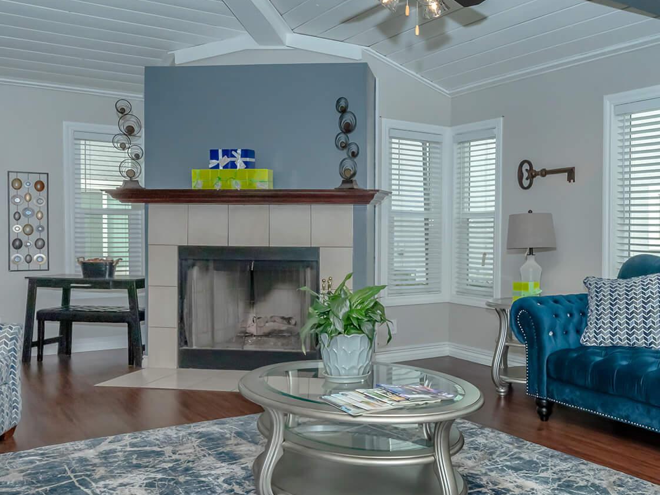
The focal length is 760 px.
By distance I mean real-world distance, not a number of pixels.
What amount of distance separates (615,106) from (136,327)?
4179 mm

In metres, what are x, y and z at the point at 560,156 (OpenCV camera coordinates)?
(1.73, -0.69, 5.59)

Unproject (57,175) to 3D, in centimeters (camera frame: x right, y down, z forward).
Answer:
(-235, -61, 730)

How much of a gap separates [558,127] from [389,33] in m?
1.48

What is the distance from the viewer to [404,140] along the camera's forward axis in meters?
6.62

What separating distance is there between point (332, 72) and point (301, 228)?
1.24 m

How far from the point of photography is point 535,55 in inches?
221

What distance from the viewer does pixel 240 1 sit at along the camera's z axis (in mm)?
5752

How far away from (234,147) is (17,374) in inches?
103

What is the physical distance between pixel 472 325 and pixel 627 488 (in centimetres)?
347

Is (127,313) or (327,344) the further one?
(127,313)

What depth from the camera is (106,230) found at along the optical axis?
759cm

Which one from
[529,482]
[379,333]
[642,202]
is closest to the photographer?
[529,482]

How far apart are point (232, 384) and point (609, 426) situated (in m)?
2.75

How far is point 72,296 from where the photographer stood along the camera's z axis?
7391 mm

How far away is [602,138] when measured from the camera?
5208 millimetres

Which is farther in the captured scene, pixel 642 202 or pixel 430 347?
pixel 430 347

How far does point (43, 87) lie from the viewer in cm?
720

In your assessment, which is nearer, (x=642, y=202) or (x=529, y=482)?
(x=529, y=482)

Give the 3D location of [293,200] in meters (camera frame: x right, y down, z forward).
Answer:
(-0.26, -0.35, 6.07)

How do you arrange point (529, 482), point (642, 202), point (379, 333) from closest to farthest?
point (529, 482)
point (642, 202)
point (379, 333)

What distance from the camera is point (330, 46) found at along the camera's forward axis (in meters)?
6.23

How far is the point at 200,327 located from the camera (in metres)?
6.34
